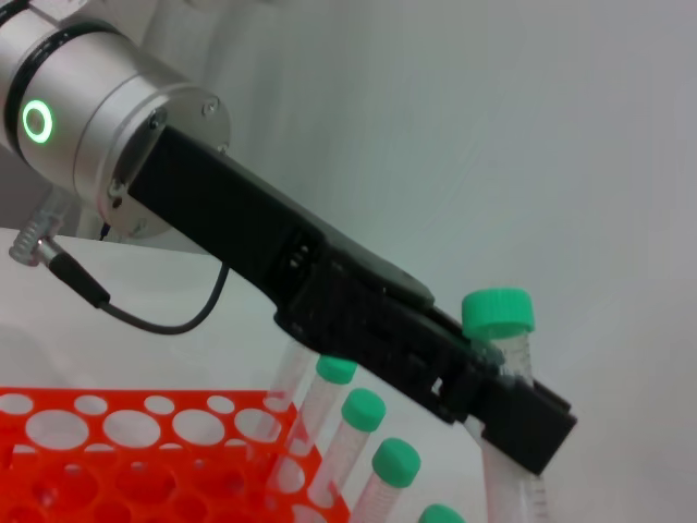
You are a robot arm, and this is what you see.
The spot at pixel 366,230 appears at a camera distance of 0.745 meters.
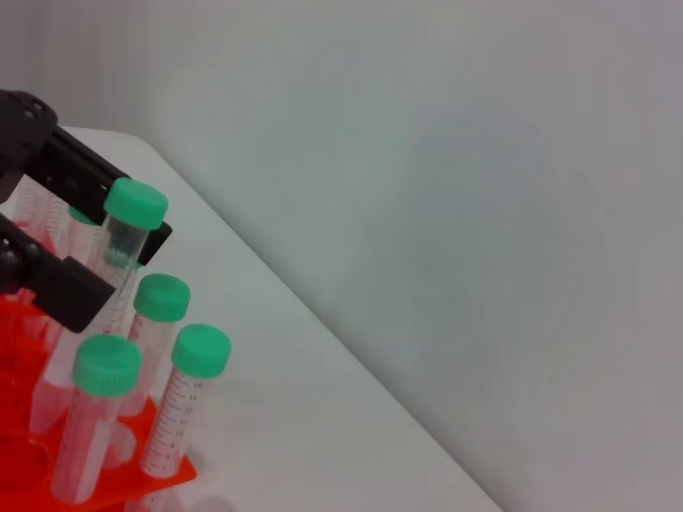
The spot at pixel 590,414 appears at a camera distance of 0.402 meters.
